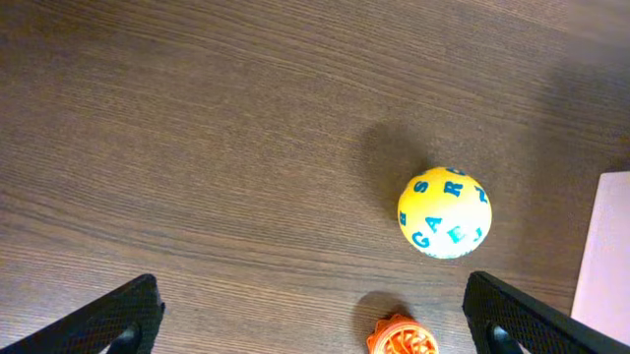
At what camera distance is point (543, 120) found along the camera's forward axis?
11.63 inches

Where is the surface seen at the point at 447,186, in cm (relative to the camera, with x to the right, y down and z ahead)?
(8.9, 0.6, 21.7)

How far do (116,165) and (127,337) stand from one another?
0.201 metres

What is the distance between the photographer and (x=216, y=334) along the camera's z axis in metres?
0.246

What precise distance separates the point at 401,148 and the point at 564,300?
0.204 metres

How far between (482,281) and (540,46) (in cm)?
31.1

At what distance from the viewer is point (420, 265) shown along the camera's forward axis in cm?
27.1

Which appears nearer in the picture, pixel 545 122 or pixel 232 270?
pixel 232 270

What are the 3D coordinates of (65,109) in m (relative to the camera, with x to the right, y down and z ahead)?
(-0.192, -0.052, 0.242)

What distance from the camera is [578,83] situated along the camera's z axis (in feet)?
0.993

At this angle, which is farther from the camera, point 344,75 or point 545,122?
point 545,122

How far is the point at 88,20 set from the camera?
24.9 cm

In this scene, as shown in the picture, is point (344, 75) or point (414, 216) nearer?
point (414, 216)

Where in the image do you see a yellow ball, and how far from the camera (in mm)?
(445, 212), 211 mm

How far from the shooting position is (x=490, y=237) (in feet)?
0.922

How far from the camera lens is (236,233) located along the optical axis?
0.830 ft

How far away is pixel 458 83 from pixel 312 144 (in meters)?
0.144

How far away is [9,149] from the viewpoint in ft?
0.773
